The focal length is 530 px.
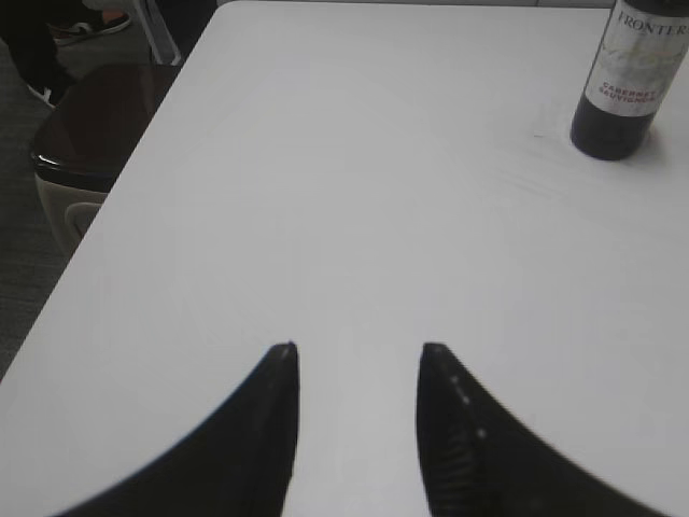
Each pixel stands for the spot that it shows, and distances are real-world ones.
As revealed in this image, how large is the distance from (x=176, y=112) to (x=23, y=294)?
38.73 inches

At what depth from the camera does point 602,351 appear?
0.339 meters

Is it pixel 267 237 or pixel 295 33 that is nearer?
pixel 267 237

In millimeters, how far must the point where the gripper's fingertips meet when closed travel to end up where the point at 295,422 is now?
16

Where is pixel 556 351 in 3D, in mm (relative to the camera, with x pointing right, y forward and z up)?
(133, 341, -69)

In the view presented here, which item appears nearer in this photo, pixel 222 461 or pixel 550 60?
pixel 222 461

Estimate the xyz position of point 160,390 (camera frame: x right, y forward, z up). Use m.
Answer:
(-0.119, 0.338, -0.093)

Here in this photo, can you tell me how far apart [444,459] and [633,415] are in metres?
0.272

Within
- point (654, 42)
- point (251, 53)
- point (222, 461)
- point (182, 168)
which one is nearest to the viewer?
point (222, 461)

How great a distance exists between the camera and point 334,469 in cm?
30.2

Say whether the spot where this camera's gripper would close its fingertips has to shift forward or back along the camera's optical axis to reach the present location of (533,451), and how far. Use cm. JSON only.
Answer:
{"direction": "back", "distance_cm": 4.4}

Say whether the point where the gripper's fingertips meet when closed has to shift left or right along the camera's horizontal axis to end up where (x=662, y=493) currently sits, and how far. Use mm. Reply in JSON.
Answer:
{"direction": "right", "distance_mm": 167}

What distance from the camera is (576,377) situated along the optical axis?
1.079ft

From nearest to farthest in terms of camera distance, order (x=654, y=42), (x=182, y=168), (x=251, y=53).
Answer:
(x=654, y=42) → (x=182, y=168) → (x=251, y=53)

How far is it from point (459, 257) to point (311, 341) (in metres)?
0.126

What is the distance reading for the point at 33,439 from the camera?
0.322 meters

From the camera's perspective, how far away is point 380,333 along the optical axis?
35.5cm

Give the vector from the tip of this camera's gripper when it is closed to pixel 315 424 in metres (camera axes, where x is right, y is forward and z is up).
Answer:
(-0.021, 0.199, -0.077)

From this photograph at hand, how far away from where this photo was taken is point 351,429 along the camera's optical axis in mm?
316

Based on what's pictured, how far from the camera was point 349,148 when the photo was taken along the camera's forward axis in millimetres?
475

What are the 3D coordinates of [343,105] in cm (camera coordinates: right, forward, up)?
(-0.4, 51.5, 13.5)

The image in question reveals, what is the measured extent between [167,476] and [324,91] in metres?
0.498

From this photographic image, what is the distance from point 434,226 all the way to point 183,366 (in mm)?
209

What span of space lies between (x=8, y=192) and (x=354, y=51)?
1322 mm

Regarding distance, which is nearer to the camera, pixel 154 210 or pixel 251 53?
pixel 154 210

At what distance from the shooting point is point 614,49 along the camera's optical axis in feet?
1.281

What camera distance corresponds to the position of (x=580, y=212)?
1.358 ft
